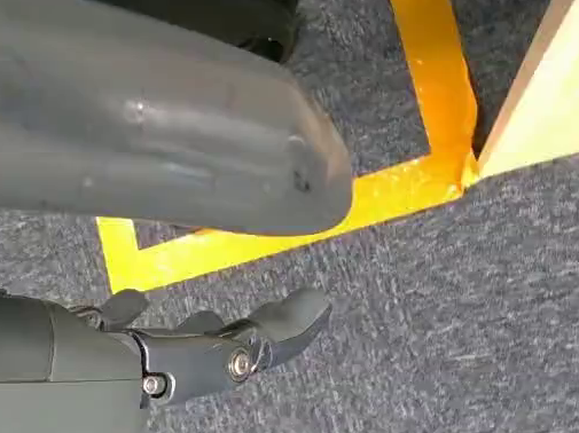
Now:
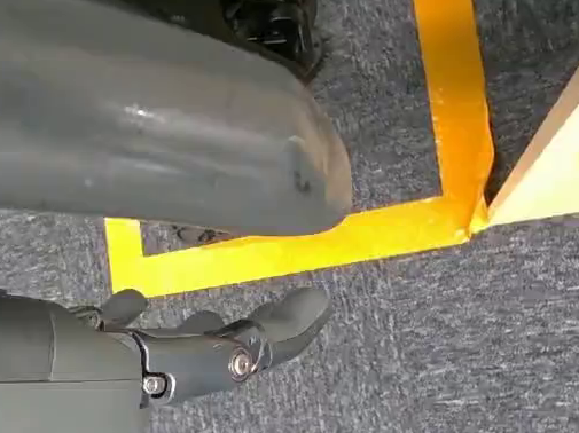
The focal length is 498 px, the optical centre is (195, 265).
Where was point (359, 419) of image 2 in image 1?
[372, 386]
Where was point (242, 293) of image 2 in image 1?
[241, 275]
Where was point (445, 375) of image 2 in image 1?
[453, 331]
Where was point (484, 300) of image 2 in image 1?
[483, 253]
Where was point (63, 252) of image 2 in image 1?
[58, 254]
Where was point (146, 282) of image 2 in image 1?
[143, 275]
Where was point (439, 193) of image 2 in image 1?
[427, 151]
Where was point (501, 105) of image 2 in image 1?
[479, 59]
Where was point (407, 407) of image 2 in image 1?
[418, 368]
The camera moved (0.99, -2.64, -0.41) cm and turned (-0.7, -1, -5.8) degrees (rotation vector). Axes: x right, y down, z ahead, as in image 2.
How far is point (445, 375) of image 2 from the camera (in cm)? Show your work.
In image 1: (453, 331)
Lens distortion: small
With the camera's turn undone = (453, 331) rotated by (0.7, 1, 5.8) degrees = (456, 352)
Parallax in y = 352 - 375 = -23 px
Pixels from centre = 352 - 265 = 87 px
Depth = (focal length * move down - pixels from centre * move ahead) / parallax = (498 * (-2.64) - 87 * (-0.41)) / (-23) = (-1314.72 - (-35.67)) / (-23) = -1279.05 / (-23) = 55.6 cm
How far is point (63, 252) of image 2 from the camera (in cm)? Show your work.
In image 1: (58, 254)
Lens distortion: small
With the camera's turn undone = (58, 254) rotated by (0.7, 1, 5.8) degrees = (69, 235)
Parallax in y = 235 - 252 = -17 px
Pixels from centre = 235 - 265 = -30 px
Depth = (focal length * move down - pixels from centre * move ahead) / parallax = (498 * (-2.64) - (-30) * (-0.41)) / (-17) = (-1314.72 - 12.3) / (-17) = -1327.02 / (-17) = 78.1 cm
